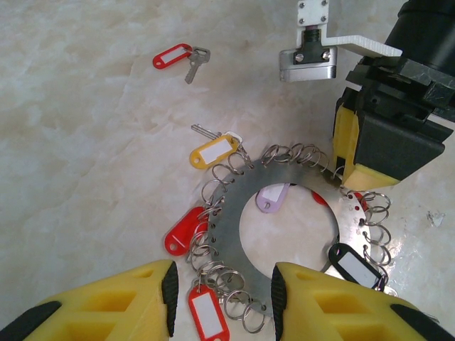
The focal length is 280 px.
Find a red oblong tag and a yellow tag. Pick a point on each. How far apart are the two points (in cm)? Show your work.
Red oblong tag: at (178, 239), depth ≈ 23.6 cm
Yellow tag: at (207, 155), depth ≈ 27.0 cm
Difference in the image plane ≈ 7.7 cm
Depth difference = 27.0 − 23.6 = 3.4 cm
Distance = √(difference in the image plane² + depth difference²) = √(7.7² + 3.4²) = 8.4 cm
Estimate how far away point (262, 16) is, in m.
0.352
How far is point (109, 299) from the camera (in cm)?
7.3
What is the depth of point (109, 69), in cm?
31.2
